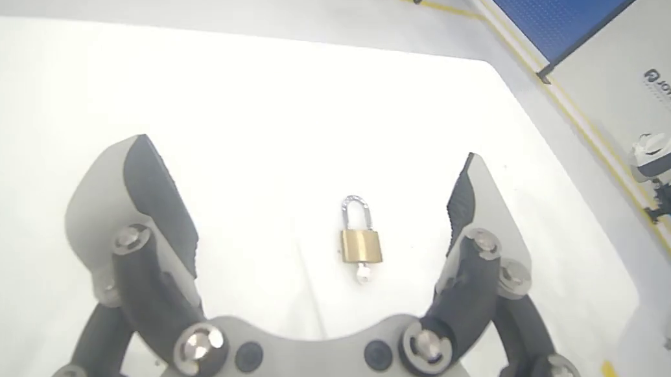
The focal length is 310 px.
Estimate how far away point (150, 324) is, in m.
0.066
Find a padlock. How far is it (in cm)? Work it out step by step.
Location: (360, 245)
Edges: (352, 195), (366, 281)
Size in pixels = √((366 - 352)² + (281 - 195)²) = 87 px
True size ≈ 9.6 cm
Distance = focal length · true size / size in pixels = 310 · 9.6 / 87 = 34.2 cm
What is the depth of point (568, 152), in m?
2.177
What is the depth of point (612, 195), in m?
2.101
